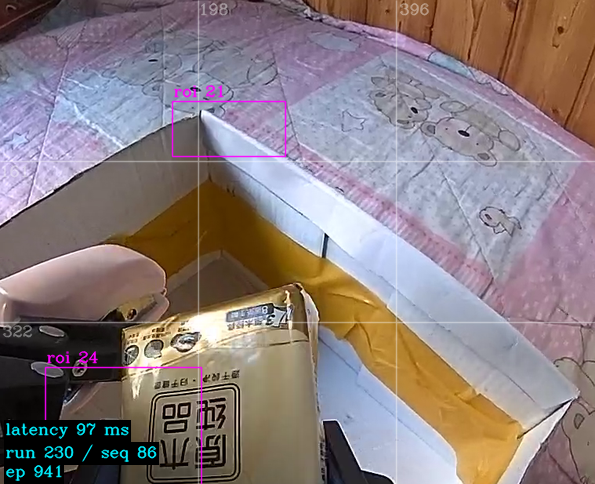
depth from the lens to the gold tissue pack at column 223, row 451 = 9.5 cm
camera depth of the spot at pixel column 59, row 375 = 8.2 cm
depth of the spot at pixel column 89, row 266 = 13.8 cm
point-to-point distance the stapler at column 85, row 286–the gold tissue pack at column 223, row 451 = 6.8 cm
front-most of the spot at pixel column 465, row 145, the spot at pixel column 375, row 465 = the spot at pixel column 375, row 465
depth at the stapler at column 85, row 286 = 13.2 cm
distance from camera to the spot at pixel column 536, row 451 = 13.7 cm
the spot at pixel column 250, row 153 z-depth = 23.0 cm
